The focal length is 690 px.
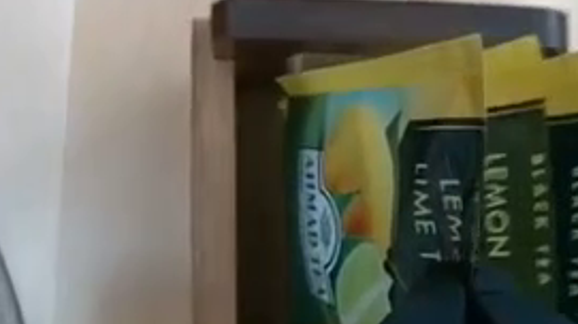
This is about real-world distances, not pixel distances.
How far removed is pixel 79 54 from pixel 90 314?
0.07 meters

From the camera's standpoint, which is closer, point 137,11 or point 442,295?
point 442,295

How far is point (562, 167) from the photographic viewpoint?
4.51 inches

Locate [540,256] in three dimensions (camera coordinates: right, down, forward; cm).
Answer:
(4.3, 1.6, 11.3)

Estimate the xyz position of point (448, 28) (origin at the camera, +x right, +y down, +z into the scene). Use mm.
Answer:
(30, -25, 129)

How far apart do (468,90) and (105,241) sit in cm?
10.9

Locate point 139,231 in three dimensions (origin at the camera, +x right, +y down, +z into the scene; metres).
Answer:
(-0.037, 0.018, 0.186)

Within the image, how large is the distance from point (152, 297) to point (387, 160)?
87 millimetres

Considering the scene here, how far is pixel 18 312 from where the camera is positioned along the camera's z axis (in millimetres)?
182

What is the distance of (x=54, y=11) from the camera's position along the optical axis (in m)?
0.19

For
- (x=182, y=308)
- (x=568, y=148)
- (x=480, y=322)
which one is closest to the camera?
(x=480, y=322)

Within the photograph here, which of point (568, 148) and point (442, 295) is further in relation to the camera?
point (568, 148)

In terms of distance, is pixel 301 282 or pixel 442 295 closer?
pixel 442 295

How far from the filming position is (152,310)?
0.602 feet

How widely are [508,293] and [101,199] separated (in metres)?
0.12

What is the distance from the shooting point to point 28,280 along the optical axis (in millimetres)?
183

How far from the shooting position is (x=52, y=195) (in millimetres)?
185

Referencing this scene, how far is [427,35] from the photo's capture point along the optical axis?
0.13 metres

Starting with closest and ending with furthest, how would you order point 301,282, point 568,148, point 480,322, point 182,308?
point 480,322
point 568,148
point 301,282
point 182,308

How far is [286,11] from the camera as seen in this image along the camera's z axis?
0.14 metres

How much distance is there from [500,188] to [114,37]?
0.379 feet

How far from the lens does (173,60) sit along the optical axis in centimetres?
19.1

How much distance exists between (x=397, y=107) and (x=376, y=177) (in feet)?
0.04
